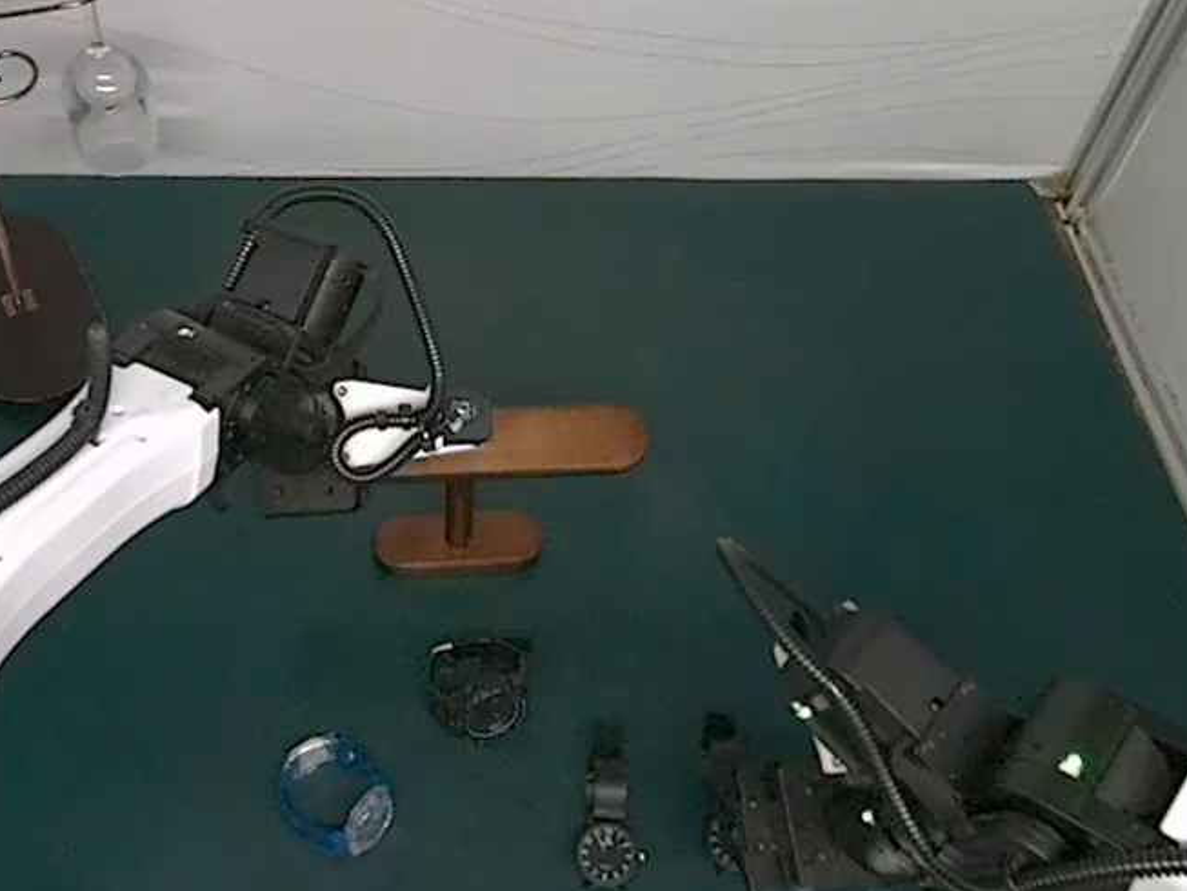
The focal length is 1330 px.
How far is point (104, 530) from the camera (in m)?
0.566
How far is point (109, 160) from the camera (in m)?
1.025
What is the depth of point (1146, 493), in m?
1.052
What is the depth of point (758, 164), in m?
1.229
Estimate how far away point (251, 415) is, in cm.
64.0
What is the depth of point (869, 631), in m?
0.607
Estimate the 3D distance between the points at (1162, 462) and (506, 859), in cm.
62.6
